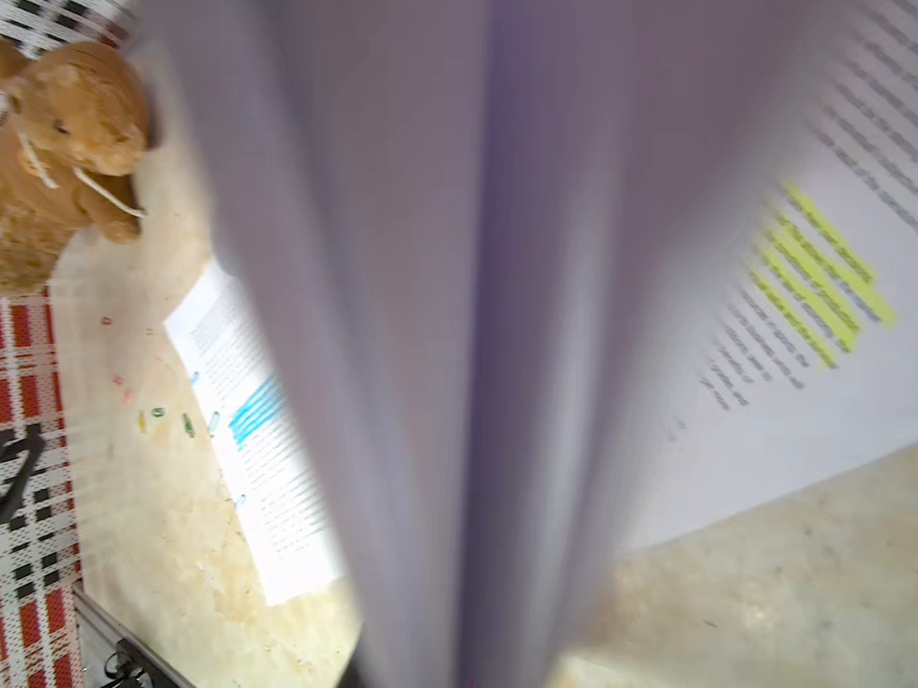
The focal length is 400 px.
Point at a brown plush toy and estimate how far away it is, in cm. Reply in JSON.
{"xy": [72, 140], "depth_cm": 39.3}
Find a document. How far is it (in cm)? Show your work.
Location: (213, 331)
Opposite edges: (192, 289), (306, 591)
Span in pixels = √((306 − 192)² + (591 − 289)²) = 323 px
Real span ≈ 30.1 cm
Distance from the camera = focal length × real span / span in pixels = 400 × 30.1 / 323 = 37.3 cm
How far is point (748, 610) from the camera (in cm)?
18.0
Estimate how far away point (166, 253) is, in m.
0.446
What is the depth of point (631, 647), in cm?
8.0
